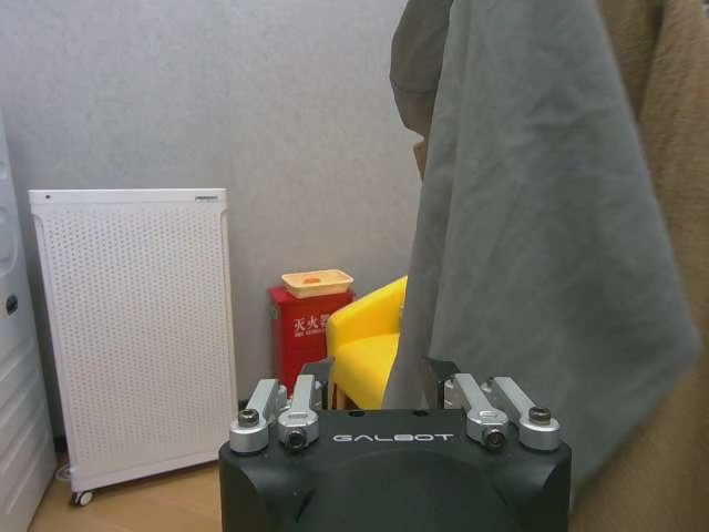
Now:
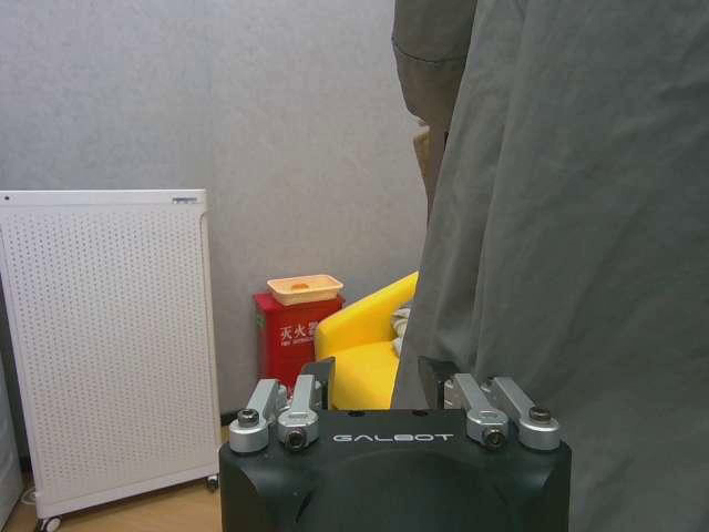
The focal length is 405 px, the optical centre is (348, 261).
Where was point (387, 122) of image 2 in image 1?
[395, 123]
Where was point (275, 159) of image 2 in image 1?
[289, 159]
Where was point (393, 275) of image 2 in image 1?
[399, 271]
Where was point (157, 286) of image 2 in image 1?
[181, 278]
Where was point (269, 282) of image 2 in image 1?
[284, 276]
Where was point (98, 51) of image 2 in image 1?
[125, 60]
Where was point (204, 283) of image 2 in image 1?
[224, 276]
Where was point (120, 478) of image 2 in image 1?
[146, 457]
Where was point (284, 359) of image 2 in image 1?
[297, 350]
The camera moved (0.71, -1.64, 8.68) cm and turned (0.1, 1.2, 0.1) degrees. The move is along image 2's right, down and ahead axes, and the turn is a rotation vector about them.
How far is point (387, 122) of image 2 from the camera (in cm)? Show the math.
In image 1: (395, 123)
Lens distortion: small
Without the rotation = (395, 123) rotated by (-0.1, -1.2, -0.1) degrees = (386, 124)
Shift in y = 124 - 122 = 2 px, too small to triangulate
Depth by eye: about 198.5 cm
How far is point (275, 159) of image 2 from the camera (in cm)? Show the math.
In image 1: (289, 159)
Lens distortion: small
Without the rotation = (289, 159) rotated by (-0.1, -1.2, -0.1) degrees = (280, 160)
Shift in x = 280 - 275 = 5 px, too small to triangulate
Depth by eye: about 176.8 cm
